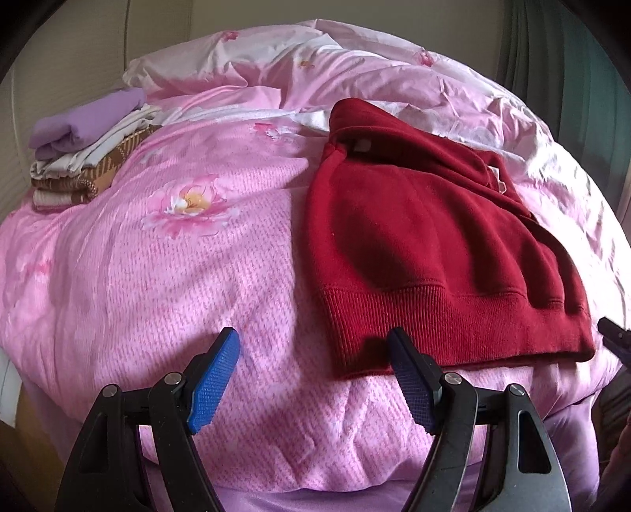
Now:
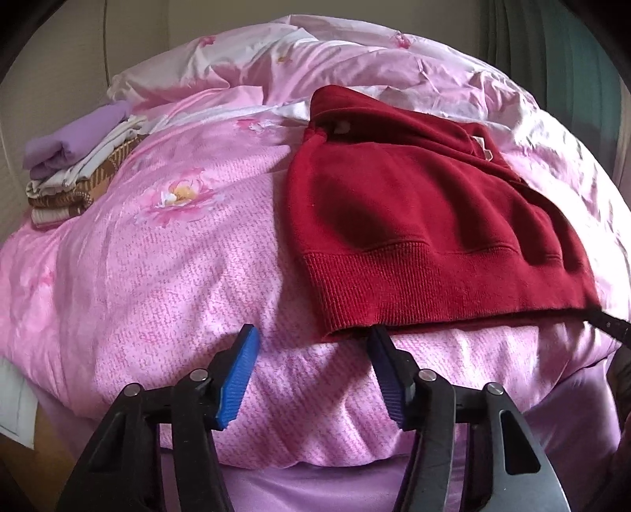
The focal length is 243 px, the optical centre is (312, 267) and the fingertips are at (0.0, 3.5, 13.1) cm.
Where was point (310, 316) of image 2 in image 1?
[324, 352]
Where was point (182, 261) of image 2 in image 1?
[191, 280]
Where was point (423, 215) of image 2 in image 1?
[441, 254]
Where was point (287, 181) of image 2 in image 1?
[307, 203]
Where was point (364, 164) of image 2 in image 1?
[386, 192]
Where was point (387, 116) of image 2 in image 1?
[409, 140]
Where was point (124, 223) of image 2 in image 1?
[129, 227]
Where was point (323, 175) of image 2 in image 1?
[343, 200]
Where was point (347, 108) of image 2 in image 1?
[370, 126]
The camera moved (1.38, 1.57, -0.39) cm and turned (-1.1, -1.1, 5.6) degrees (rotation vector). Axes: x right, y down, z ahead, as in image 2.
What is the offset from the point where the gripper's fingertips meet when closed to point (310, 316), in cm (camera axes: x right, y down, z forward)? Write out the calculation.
Same point in image 1: (324, 352)
Lens distortion: too large to triangulate
Estimated depth ≈ 12.1 cm
Right of the camera = (x - centre x) · depth / focal length = (310 - 312) · 12.1 / 243 = -0.1 cm
Down from the camera = (y - centre y) · depth / focal length = (316 - 267) · 12.1 / 243 = 2.4 cm
From the fingertips = (right, down, depth) - fingertips = (-0.1, 2.4, 12.1) - (0.0, 3.5, 13.1) = (-0.1, -1.1, -1.0) cm
Would the fingertips close on that exact spot? maybe
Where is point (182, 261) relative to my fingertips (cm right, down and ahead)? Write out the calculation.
Same point in image 1: (191, 280)
Lens distortion: too large to triangulate
Estimated depth ≈ 13.7 cm
Right of the camera ≈ -8.2 cm
Down from the camera ≈ -0.4 cm
From the fingertips = (right, down, depth) - fingertips = (-8.2, -0.4, 13.7) - (0.0, 3.5, 13.1) = (-8.2, -3.9, 0.6) cm
Would the fingertips close on that exact spot? no
